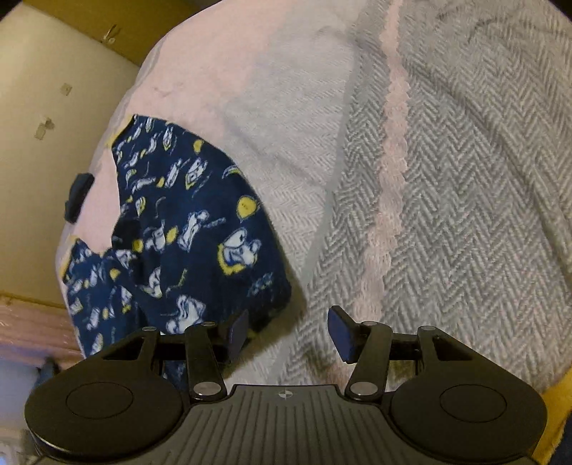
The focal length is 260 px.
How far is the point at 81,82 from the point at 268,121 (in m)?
2.095

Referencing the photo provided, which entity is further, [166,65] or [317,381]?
[166,65]

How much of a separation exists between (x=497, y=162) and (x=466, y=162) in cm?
2.7

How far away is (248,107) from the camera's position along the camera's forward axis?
32.7cm

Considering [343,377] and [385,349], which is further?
[343,377]

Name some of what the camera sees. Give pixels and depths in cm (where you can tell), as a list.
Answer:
- woven herringbone cover [464, 200]: 15.5 cm
- bed [293, 118]: 27.1 cm
- garment [186, 229]

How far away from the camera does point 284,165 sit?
0.264 m

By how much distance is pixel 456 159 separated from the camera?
0.162 meters

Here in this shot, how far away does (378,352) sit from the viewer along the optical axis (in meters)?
0.075

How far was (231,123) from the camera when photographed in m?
0.340

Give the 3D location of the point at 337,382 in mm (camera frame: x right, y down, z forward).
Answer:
(43, 99, 180)

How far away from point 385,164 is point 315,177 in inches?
2.61

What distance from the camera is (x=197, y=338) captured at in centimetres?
8.5

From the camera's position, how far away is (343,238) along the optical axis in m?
0.208

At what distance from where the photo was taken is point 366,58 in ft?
0.755

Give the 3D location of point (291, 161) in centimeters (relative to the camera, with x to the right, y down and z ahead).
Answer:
(1.2, -9.1, 25.9)

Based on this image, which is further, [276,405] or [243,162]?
[243,162]

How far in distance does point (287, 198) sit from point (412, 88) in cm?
16.5
